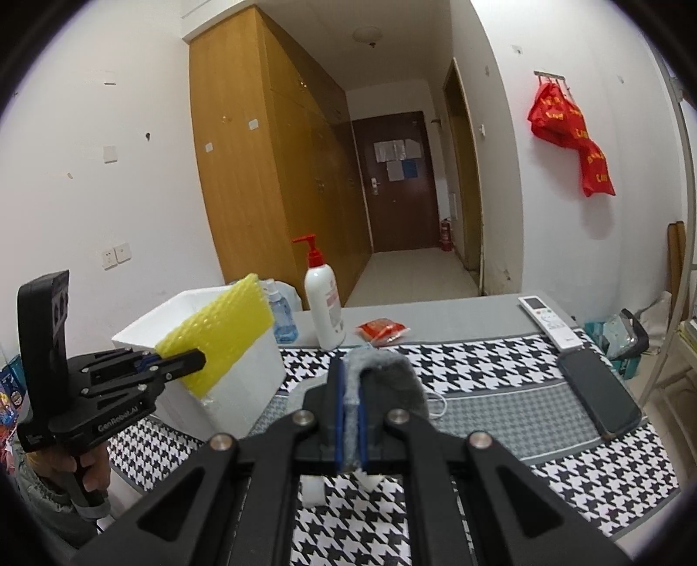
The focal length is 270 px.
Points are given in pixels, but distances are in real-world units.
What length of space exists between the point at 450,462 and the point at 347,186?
305.9 centimetres

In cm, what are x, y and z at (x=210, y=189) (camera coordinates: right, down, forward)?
(-89.2, -69.0, 145.3)

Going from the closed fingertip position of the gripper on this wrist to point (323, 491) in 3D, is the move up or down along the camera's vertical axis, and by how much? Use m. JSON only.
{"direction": "down", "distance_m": 0.154}

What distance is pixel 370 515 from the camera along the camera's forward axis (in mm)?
182

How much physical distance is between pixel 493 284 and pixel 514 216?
68.2cm

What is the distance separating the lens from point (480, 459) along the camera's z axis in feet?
0.182

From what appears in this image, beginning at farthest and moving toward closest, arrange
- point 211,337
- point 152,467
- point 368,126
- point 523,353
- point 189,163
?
point 368,126
point 189,163
point 523,353
point 152,467
point 211,337

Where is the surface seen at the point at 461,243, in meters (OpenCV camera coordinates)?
(1.287, -0.608, 2.845)

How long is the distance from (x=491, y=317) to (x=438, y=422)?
26.8cm

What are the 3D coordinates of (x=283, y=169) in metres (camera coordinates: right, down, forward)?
(-0.385, -0.743, 1.406)

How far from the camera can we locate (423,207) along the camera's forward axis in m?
3.544

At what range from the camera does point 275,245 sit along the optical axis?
4.988ft

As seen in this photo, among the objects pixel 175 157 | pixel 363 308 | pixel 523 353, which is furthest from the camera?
pixel 175 157

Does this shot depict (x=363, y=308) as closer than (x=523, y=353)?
No

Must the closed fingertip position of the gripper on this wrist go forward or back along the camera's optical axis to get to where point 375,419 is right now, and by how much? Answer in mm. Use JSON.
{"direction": "back", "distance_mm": 50}

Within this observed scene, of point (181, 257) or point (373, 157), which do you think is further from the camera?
point (373, 157)

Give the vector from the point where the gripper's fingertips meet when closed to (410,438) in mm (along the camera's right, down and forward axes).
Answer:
(16, 4, -62)

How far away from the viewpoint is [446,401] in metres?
0.301

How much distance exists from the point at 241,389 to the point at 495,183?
5.566 ft

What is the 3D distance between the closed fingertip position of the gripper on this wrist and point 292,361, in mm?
346

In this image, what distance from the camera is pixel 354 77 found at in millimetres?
2598

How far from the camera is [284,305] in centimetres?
49.9

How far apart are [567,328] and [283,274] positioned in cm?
148.4

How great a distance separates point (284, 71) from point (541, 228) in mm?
1904

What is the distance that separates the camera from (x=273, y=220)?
4.785 ft

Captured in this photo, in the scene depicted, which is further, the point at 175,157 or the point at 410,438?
the point at 175,157

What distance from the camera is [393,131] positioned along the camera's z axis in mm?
3182
